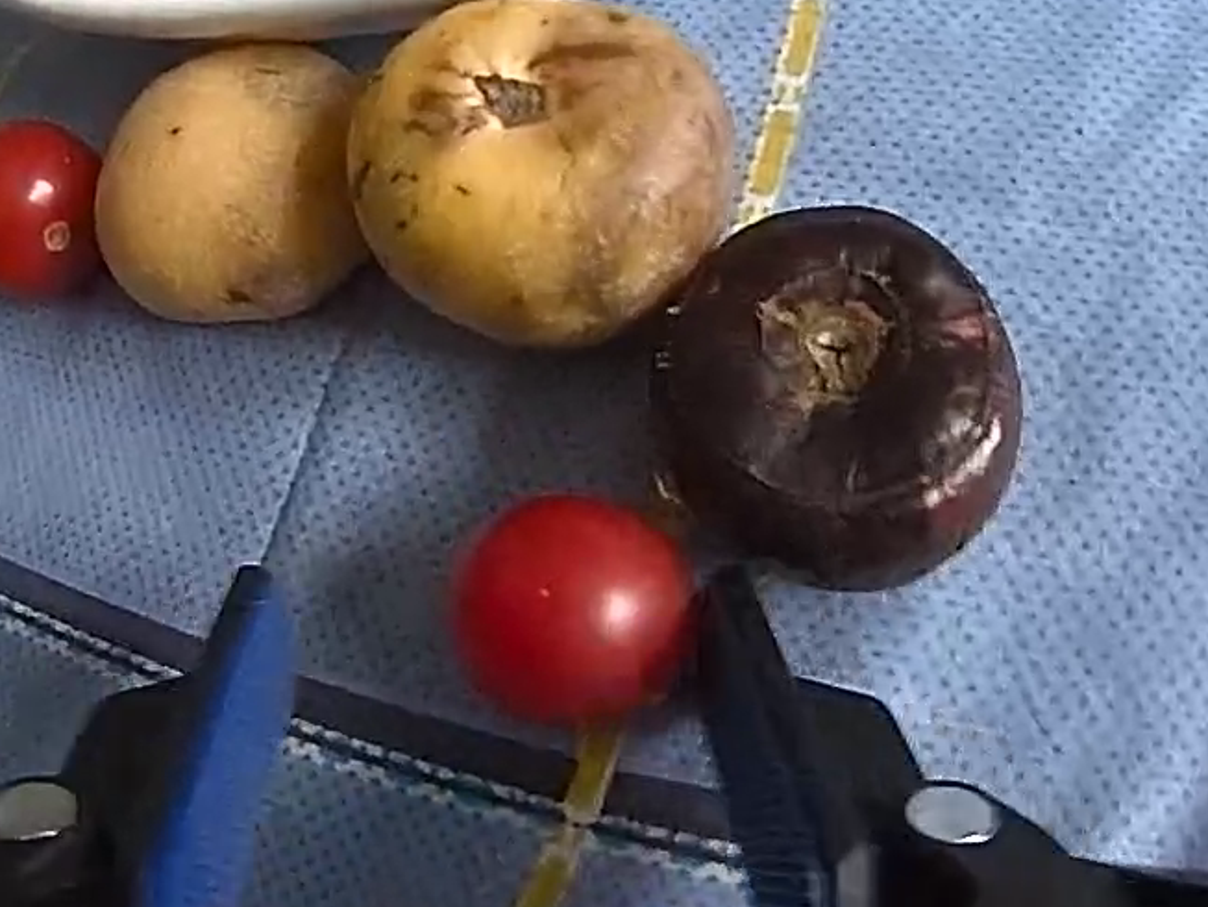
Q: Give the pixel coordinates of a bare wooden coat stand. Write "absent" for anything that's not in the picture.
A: absent
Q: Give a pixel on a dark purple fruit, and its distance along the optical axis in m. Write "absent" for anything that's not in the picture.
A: [840, 393], 0.114 m
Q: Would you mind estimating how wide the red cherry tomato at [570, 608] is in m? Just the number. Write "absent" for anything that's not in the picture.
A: 0.026
